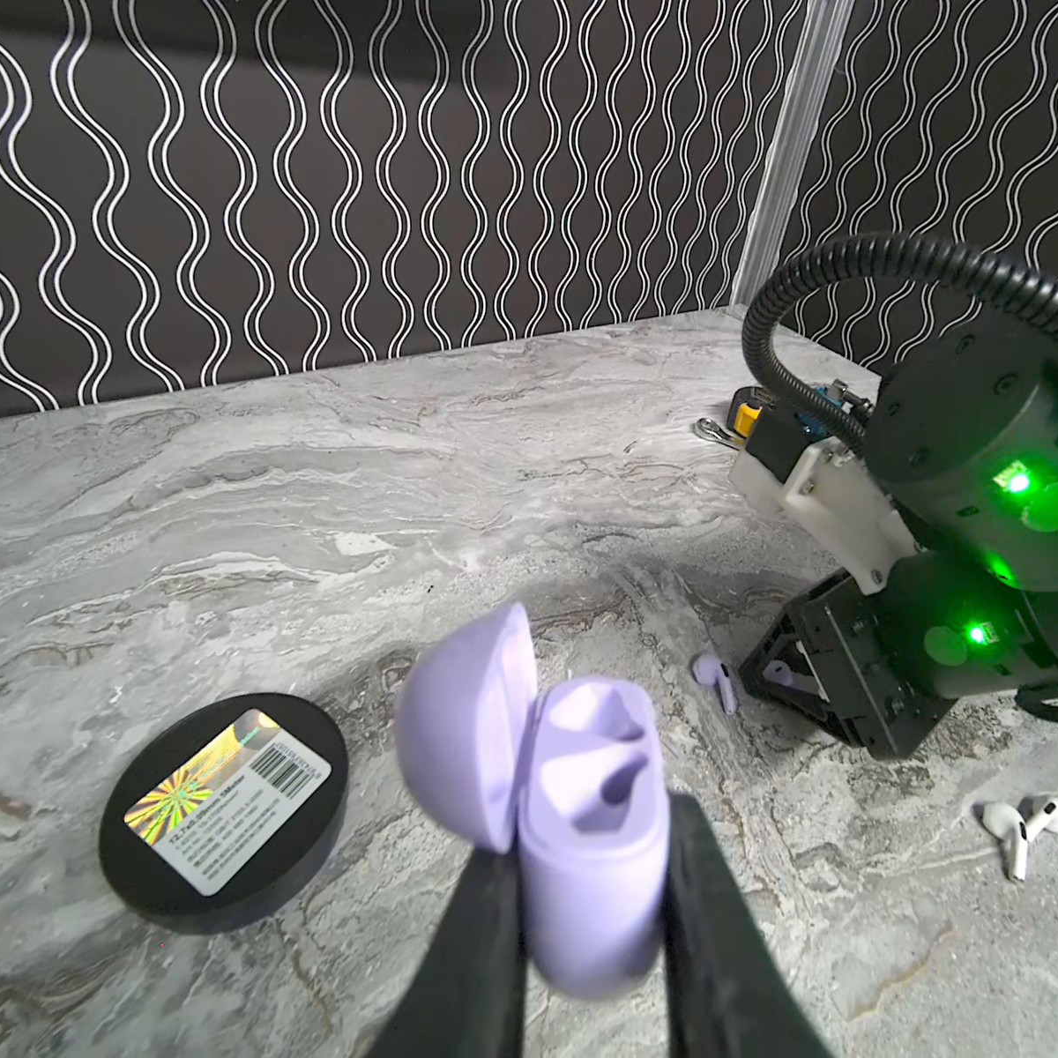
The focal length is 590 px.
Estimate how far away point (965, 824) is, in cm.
29.3
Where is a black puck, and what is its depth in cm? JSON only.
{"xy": [225, 809], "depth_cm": 22.4}
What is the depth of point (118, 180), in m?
0.42
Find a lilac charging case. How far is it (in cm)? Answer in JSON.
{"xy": [542, 769], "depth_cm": 7.9}
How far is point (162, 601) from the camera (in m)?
0.32
